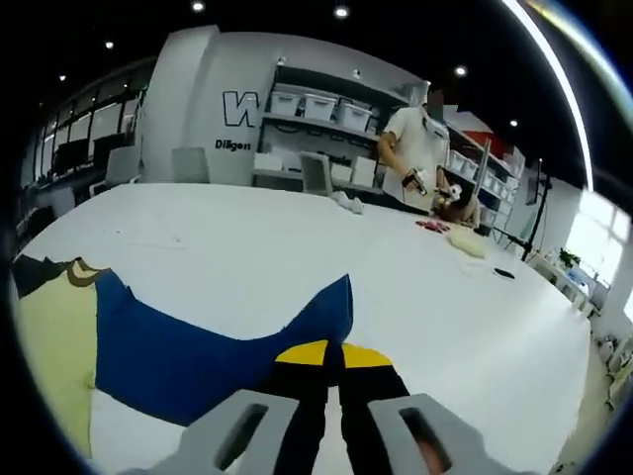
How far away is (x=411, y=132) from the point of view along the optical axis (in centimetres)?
101.8

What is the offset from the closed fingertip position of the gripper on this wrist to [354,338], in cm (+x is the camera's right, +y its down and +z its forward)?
(2.1, 5.9, 11.8)

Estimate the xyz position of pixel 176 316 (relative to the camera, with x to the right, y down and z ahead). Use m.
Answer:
(-0.190, 0.084, 0.200)

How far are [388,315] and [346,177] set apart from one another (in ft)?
6.372

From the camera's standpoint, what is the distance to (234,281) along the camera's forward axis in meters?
0.293

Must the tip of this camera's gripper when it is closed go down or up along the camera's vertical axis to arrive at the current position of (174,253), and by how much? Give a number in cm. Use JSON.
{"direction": "up", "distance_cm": 4.6}

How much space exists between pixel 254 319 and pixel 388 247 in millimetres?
408

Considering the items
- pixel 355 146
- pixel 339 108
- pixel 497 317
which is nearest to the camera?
pixel 497 317

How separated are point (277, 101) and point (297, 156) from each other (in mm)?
652

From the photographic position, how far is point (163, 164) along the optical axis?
5.361 feet

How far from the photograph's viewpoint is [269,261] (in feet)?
1.200

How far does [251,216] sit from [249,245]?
0.588ft

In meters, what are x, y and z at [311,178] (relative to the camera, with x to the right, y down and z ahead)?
(-0.123, -0.483, 1.386)

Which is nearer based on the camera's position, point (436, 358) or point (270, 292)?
point (436, 358)

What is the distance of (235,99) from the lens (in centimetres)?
179.1

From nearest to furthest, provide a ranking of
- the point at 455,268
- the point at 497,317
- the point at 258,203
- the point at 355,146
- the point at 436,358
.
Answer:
the point at 436,358
the point at 497,317
the point at 455,268
the point at 258,203
the point at 355,146

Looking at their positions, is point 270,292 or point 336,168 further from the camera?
point 336,168

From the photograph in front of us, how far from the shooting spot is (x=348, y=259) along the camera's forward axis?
1.441 ft

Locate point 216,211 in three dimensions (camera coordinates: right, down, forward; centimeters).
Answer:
(-32.4, -10.7, 53.2)

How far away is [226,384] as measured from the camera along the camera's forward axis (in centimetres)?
14.7

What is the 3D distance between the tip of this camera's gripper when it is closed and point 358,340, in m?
0.134

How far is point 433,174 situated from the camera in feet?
3.667

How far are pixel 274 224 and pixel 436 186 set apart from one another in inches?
43.32

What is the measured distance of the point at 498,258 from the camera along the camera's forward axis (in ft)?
2.478

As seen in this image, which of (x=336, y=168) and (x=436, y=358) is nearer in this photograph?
(x=436, y=358)

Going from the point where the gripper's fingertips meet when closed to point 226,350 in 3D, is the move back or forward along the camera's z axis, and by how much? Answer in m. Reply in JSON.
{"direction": "forward", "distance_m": 0.055}

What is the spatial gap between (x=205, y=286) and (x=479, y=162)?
380.3 centimetres
